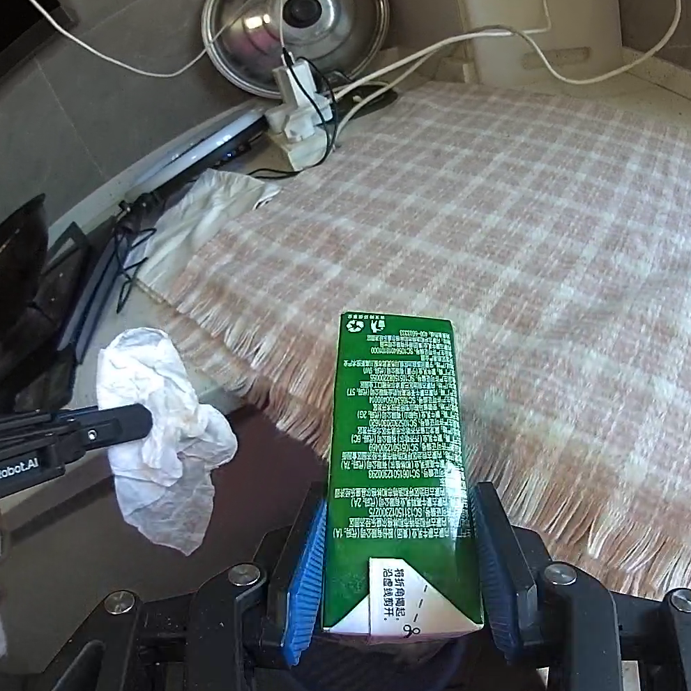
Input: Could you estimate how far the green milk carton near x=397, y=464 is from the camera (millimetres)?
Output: The green milk carton near x=397, y=464 sits about 116 mm away.
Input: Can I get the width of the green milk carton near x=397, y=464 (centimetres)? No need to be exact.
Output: roughly 4 cm
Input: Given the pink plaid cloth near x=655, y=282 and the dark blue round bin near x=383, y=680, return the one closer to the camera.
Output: The pink plaid cloth is nearer.
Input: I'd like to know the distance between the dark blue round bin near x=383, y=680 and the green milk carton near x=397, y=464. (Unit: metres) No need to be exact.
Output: ~0.50 m
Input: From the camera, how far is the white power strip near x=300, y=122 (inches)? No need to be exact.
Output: Somewhere near 17 in.
